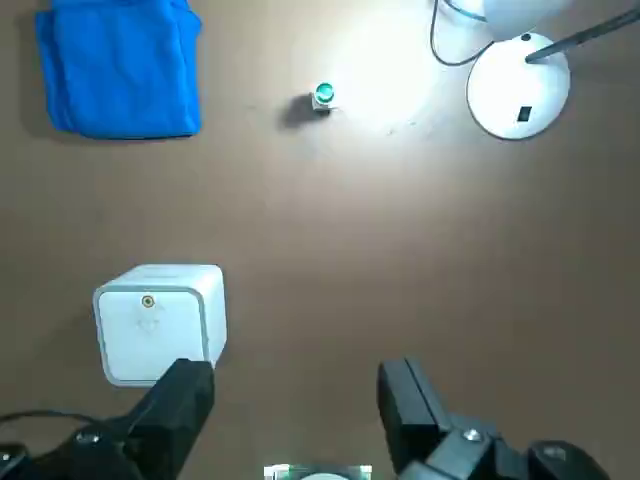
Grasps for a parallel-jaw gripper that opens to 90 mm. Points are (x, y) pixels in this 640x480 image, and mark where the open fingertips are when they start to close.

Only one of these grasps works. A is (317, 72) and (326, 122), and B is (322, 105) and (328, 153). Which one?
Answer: A

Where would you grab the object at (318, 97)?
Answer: [[305, 98], [342, 94]]

